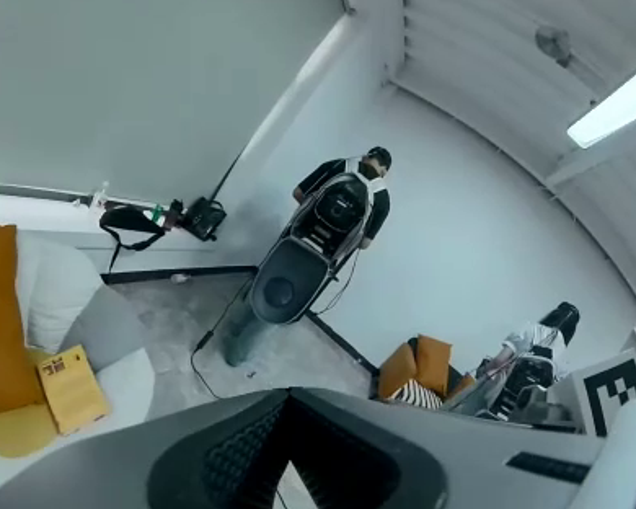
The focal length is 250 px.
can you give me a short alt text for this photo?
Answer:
a tilted wide-angle view of a white room with two people wearing bulky gear and cushions around the edges.
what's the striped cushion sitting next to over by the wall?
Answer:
some orange-brown cushions
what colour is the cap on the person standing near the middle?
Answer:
the cap is black.
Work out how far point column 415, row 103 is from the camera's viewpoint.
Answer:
2.59 m.
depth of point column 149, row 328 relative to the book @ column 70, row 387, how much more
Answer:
0.73 m.
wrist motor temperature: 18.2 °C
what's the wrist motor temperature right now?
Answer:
18.2 °C
